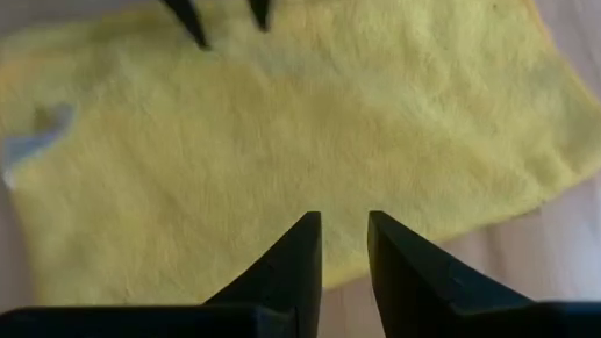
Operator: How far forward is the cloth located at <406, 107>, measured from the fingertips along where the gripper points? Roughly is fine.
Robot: About 100 mm.
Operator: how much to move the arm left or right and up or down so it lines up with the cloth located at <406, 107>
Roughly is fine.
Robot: Roughly 39 mm right and 13 mm up.
